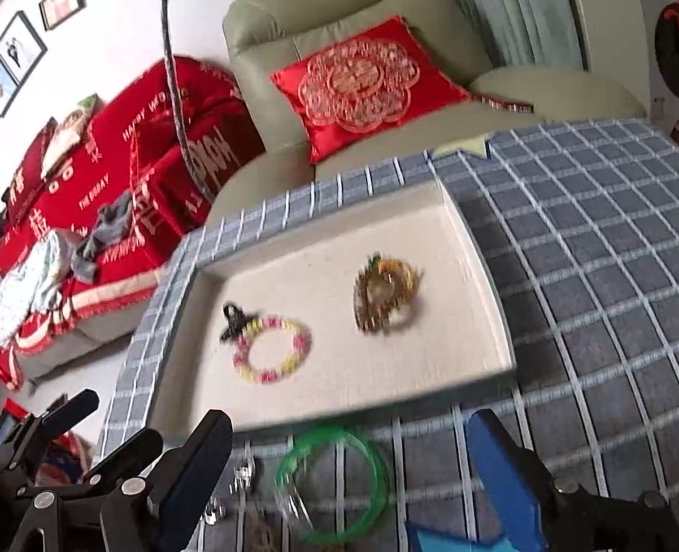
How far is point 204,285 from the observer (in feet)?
1.289

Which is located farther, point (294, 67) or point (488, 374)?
point (294, 67)

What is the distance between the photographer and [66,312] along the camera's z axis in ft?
3.886

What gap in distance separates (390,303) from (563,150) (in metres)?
0.283

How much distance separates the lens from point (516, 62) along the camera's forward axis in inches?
33.65

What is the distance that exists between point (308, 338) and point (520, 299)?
16.9cm

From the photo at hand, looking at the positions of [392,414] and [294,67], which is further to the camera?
[294,67]

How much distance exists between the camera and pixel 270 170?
78.3 centimetres

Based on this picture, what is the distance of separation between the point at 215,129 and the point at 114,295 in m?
0.701

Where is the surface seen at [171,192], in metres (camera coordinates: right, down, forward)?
(-0.451, -0.236, 0.847)

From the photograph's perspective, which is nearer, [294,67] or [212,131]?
[294,67]

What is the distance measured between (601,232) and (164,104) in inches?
61.73

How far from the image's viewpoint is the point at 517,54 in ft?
2.706

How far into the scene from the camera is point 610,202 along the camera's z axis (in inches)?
9.74

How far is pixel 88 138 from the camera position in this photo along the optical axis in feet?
4.316

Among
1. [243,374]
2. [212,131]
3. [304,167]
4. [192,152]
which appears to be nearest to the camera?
[243,374]

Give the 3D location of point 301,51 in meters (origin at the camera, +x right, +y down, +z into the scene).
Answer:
(-0.118, -0.704, 0.913)

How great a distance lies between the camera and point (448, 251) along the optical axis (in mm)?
286

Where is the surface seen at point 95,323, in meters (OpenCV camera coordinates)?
(-1.067, 0.167, 1.236)

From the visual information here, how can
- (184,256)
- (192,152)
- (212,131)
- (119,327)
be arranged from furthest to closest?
(119,327), (212,131), (192,152), (184,256)

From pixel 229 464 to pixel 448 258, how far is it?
244 millimetres

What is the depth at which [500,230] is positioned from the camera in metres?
0.281

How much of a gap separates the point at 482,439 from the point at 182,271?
488 mm
